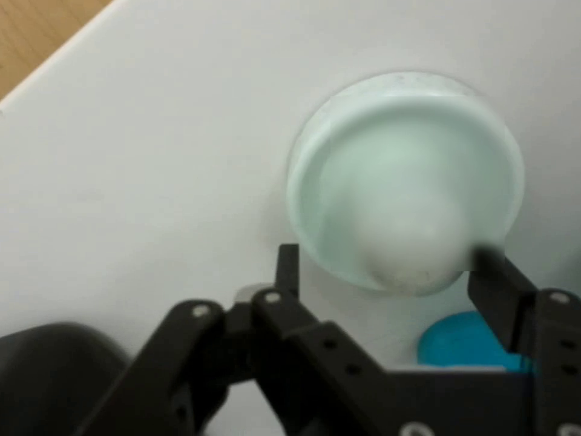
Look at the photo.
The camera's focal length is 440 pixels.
- Of the point at (486, 361) and the point at (390, 287), which has the smaller depth? Answer in a sentence.
- The point at (486, 361) and the point at (390, 287) differ in depth, and the closer of them is the point at (390, 287).
- What is the true 3D distance from the upright knob seen at (416, 243) to the point at (80, 39)? Use inches. Roughly is fine. Answer in a sentence.
- distance from the upright knob seen at (416, 243) to the point at (80, 39) is roughly 6 inches
- Depth to the upright knob seen at (416, 243), please. Use inches. Roughly is fine. Answer in a sentence.
- The range from the camera to the upright knob seen at (416, 243) is 6 inches.
- Along the viewing direction, how far away is the point at (80, 39)? Use inches. Roughly is fine. Answer in a sentence.
- The point at (80, 39) appears at a camera distance of 7 inches.
- So how much further back is the point at (520, 266) than the point at (504, 260), then? Use inches. Roughly is fine. Answer in a sentence.
- Compared with the point at (504, 260), the point at (520, 266) is farther from the lens by 4 inches.
